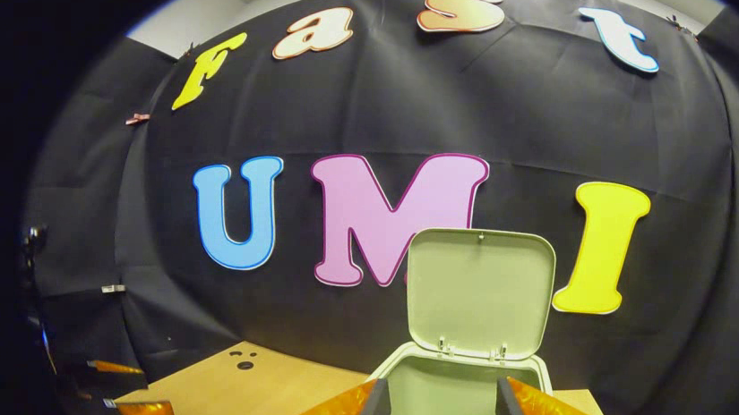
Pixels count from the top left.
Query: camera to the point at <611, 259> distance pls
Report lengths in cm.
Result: About 38.0 cm.
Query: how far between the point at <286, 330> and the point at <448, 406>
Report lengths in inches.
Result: About 20.4 in.
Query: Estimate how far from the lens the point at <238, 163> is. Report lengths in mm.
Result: It's roughly 660 mm from the lens.
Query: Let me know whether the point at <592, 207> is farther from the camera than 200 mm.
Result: Yes
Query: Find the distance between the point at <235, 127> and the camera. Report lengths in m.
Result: The depth is 0.659 m.
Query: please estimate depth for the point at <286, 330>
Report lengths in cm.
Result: Roughly 71.8 cm from the viewpoint.
